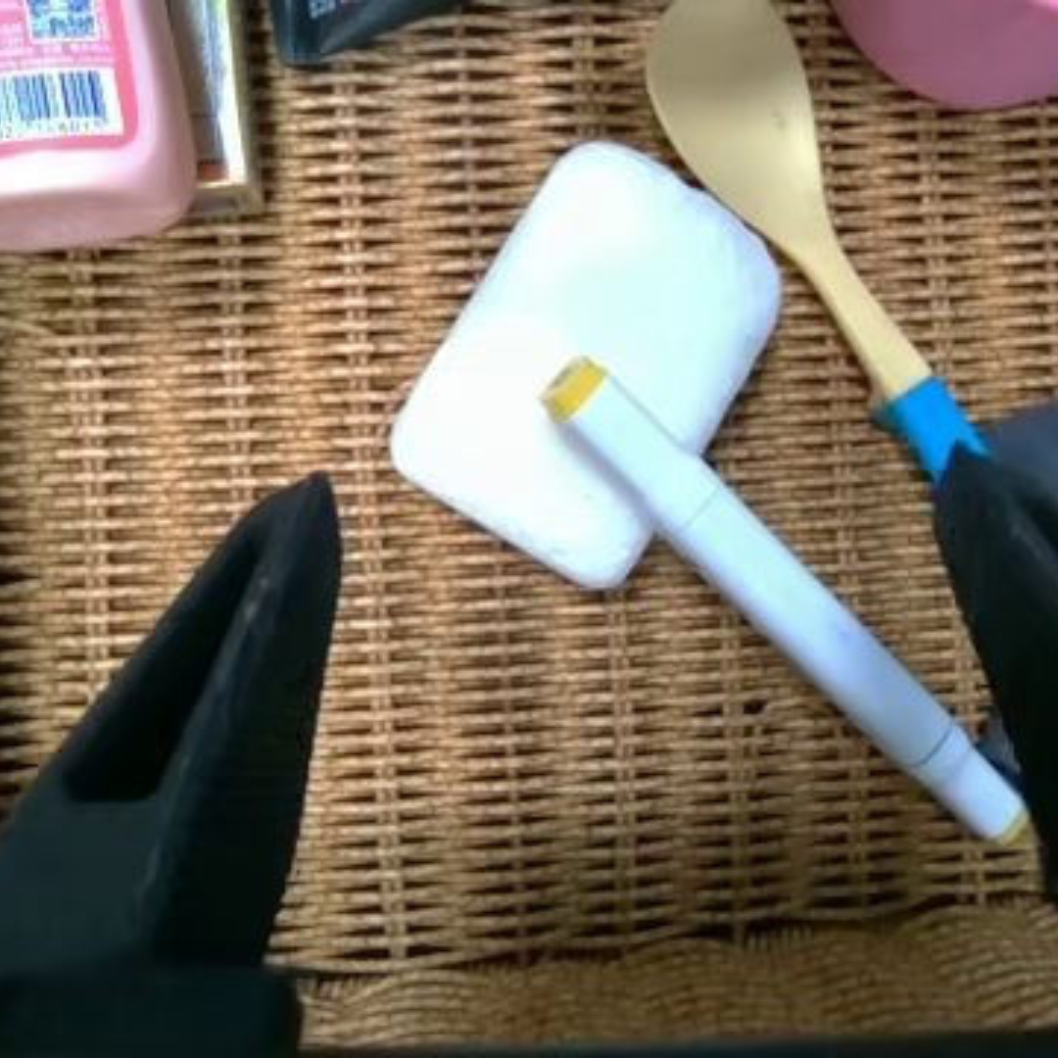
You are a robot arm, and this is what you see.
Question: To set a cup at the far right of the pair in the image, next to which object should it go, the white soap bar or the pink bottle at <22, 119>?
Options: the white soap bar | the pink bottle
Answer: the white soap bar

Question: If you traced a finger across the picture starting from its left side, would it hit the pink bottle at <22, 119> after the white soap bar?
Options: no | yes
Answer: no

